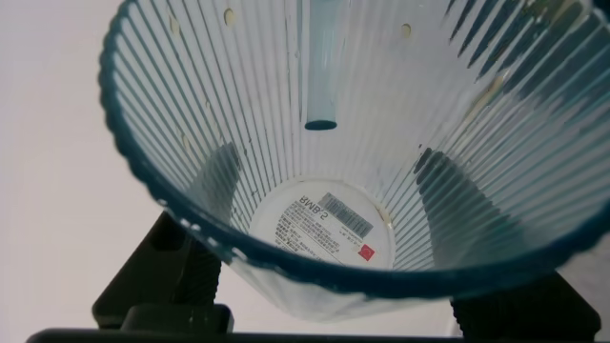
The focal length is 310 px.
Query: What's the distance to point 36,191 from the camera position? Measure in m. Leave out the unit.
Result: 0.32
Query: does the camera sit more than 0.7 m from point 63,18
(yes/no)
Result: No.
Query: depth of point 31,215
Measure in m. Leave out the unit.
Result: 0.32
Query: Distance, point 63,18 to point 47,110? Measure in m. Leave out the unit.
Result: 0.10
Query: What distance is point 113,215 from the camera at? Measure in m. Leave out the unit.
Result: 0.32
